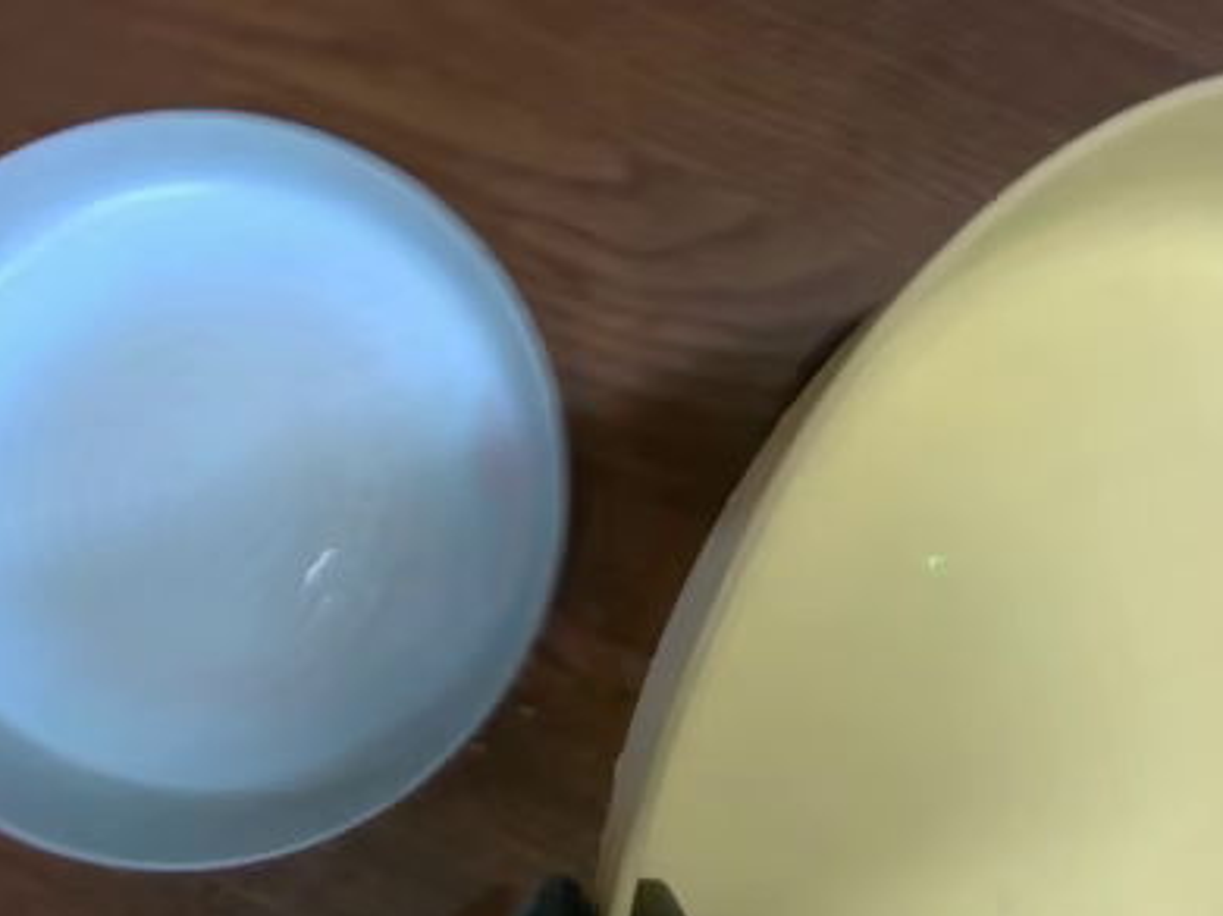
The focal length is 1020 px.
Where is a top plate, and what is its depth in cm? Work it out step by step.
Location: (180, 456)
Edge pixels: (180, 114), (180, 867)
Apparent size = 867 - 114 = 753 px
Real size: about 18.5 cm
Depth = focal length * real size / apparent size = 1020 * 18.5 / 753 = 25.1 cm
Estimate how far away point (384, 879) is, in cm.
26.4
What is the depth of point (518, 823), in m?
0.266
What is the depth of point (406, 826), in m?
0.265
